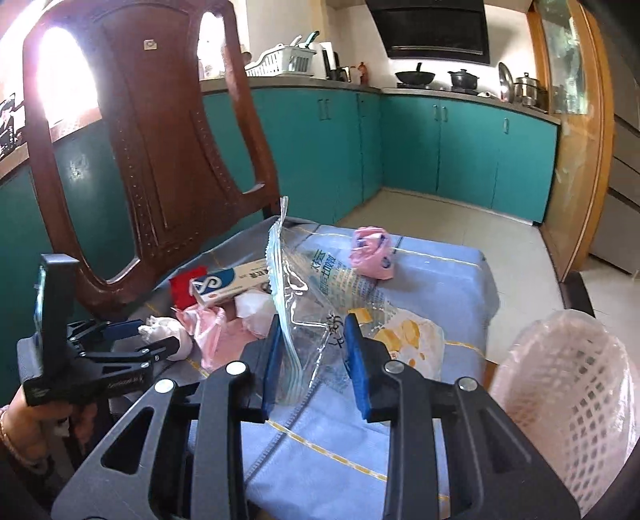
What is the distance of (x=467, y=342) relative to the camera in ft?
0.73

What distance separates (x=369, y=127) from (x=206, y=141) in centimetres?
135.6

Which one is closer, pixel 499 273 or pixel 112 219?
pixel 112 219

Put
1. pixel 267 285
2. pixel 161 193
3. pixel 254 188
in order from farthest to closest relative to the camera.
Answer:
pixel 254 188 > pixel 161 193 > pixel 267 285

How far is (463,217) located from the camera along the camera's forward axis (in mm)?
1395

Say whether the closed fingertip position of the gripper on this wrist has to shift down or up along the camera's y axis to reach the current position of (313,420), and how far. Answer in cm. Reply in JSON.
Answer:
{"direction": "down", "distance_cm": 10.7}

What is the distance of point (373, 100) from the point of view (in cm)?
135.5

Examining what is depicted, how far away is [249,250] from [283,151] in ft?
1.91

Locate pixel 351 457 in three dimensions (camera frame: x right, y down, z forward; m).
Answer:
(0.027, 0.160, 0.151)

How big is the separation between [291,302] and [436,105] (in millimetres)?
1736

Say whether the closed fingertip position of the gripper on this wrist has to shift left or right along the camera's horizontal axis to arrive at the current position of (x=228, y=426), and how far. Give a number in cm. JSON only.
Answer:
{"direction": "left", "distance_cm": 2.4}

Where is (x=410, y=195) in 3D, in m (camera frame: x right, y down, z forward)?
(0.702, -0.486, 1.713)

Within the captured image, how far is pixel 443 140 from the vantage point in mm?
1360

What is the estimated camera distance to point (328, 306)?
0.377 feet

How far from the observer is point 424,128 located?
138.9cm

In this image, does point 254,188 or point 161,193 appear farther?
point 254,188

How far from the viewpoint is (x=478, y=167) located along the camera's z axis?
1.31 metres

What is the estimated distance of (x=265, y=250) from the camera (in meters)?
0.45

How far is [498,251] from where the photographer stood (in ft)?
3.53

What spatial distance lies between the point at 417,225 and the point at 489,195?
2.144 ft

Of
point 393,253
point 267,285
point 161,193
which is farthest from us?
point 393,253

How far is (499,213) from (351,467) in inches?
71.91

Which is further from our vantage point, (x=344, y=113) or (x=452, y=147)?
(x=452, y=147)

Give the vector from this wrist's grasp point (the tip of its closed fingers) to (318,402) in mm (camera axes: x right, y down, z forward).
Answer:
(0, 96, 72)

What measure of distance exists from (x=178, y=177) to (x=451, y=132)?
164.8 cm

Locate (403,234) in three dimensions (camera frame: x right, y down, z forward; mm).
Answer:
(471, -140, 1292)

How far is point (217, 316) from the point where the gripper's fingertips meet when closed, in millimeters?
141
